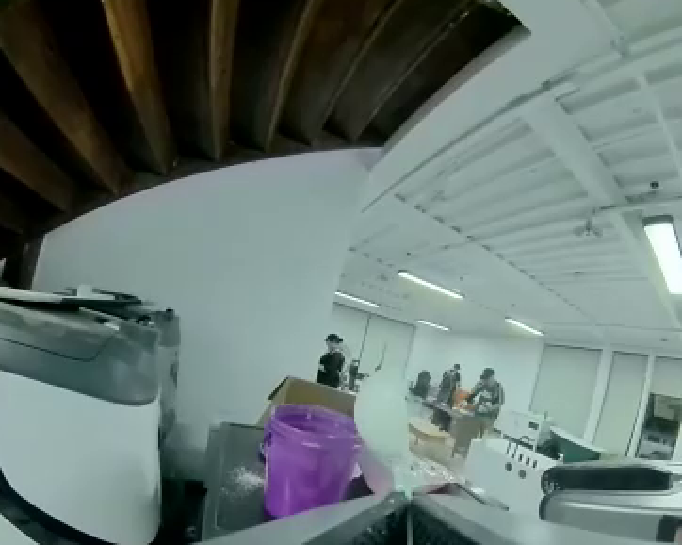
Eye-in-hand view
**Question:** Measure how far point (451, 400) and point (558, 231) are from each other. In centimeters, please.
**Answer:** 340.1 centimeters

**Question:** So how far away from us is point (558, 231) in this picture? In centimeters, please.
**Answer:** 213.1 centimeters

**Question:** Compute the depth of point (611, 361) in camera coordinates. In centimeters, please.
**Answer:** 361.7 centimeters

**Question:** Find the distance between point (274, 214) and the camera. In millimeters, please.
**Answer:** 1788 millimeters

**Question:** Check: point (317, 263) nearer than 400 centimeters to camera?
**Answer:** yes

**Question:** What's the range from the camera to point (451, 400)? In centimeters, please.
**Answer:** 428.1 centimeters

